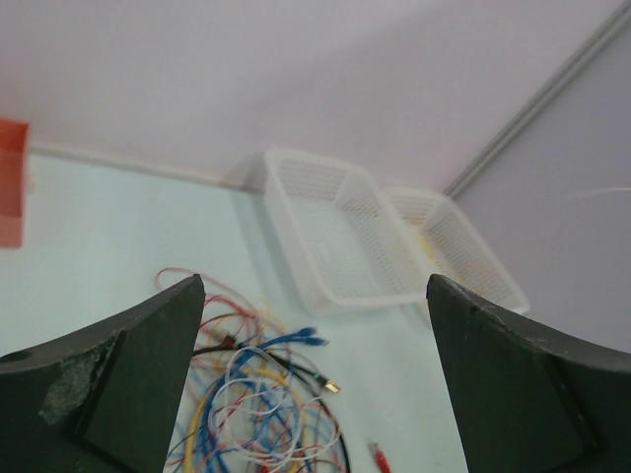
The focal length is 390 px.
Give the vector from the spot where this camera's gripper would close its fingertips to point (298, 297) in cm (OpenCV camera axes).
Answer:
(-3.3, 8.1, 50.9)

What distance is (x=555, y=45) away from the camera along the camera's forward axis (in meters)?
0.75

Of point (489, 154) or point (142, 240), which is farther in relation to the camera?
point (489, 154)

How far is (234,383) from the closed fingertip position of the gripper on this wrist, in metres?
0.40

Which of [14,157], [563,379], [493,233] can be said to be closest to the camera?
[563,379]

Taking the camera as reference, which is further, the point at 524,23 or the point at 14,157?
the point at 524,23

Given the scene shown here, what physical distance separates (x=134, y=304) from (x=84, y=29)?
369 millimetres

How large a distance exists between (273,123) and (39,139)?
1.229 feet

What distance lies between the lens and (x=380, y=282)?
0.77 m

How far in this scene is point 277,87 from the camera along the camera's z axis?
0.65 m

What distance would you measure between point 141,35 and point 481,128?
0.71 m

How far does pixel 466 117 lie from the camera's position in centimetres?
83.7

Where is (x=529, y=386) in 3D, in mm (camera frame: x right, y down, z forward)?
(43, 30, 78)

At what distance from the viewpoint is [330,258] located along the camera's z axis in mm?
759

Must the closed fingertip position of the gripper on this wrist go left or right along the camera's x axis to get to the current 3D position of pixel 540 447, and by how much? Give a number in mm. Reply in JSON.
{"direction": "right", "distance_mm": 45}

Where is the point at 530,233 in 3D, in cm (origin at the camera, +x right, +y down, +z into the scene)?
(47.3, -1.4, 85.3)

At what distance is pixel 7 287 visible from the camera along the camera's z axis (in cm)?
44.6

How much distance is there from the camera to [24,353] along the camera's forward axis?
78 mm

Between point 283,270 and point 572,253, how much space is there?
0.59m

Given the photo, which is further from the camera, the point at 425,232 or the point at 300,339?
the point at 425,232

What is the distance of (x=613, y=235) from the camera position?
28.44 inches

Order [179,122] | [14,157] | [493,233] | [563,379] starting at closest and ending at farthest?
[563,379], [14,157], [179,122], [493,233]

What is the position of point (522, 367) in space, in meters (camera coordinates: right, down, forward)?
(0.043, 0.027, 0.081)

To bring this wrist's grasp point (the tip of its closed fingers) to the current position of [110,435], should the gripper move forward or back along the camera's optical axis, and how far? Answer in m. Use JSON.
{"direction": "back", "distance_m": 0.066}

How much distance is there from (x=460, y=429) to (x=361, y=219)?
0.73 meters

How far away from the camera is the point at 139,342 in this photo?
9.6cm

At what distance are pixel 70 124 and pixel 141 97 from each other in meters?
0.12
